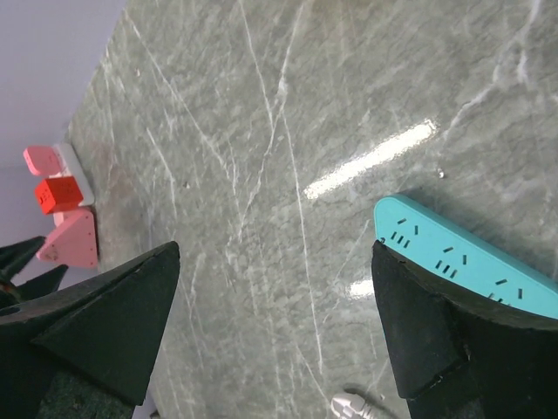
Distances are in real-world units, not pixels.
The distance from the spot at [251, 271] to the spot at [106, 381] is 38.6 cm.
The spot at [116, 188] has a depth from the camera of 67.8 cm.
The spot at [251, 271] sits 47.6 cm from the camera.
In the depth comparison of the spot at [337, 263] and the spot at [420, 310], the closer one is the spot at [420, 310].
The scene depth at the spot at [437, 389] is 8.3 cm.
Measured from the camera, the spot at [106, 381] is 9.2 cm away.
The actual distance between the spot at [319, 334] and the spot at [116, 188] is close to 49.7 cm.
